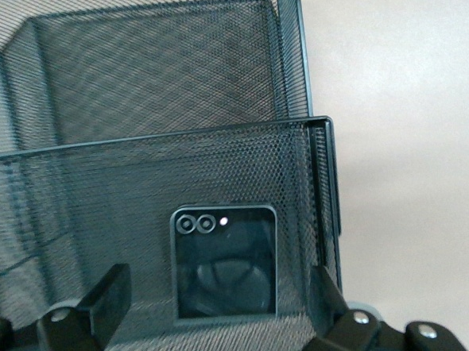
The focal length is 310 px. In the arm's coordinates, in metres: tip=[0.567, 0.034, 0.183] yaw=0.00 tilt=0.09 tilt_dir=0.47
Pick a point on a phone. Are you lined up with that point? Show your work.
Phone: at (222, 245)
Spot straight below the gripper: (221, 243)
Offset right in the image ≈ 0.001 m
Offset up in the image ≈ -0.002 m
Image right, in the arm's axes = (cos(yaw), sin(yaw)) = (cos(0.00), sin(0.00)) = (1.000, 0.000)
Image up, in the arm's axes = (-sin(yaw), cos(yaw)) = (0.000, 1.000)
Move = offset right × image right + offset up × image up = 0.001 × (1.000, 0.000) + (-0.002) × (0.000, 1.000) = (0.001, -0.002) m
New position = tip + move = (0.567, 0.034) + (0.001, -0.002) = (0.568, 0.032) m
Length of the move = √(0.001² + (-0.002)²) = 0.002 m
Lined up (within 0.02 m)? 0.002 < 0.02, so yes
